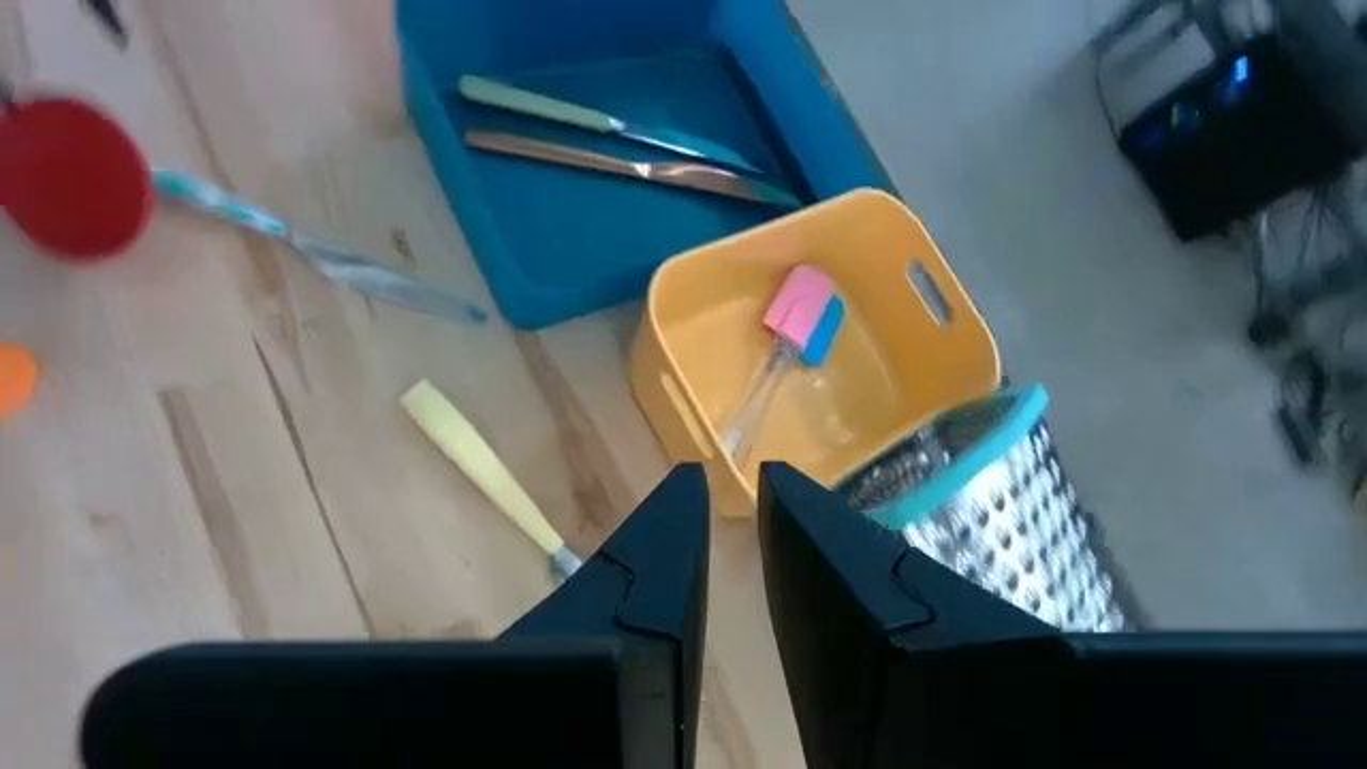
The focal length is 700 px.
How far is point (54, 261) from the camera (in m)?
0.314
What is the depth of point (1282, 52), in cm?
197.5
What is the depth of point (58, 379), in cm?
29.9
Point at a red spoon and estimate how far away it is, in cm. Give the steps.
Pixel: (77, 195)
Edges: (76, 101), (76, 261)
Apparent size = 261 - 101 = 160 px
True size ≈ 6.8 cm
Depth = focal length * true size / apparent size = 700 * 6.8 / 160 = 29.8 cm
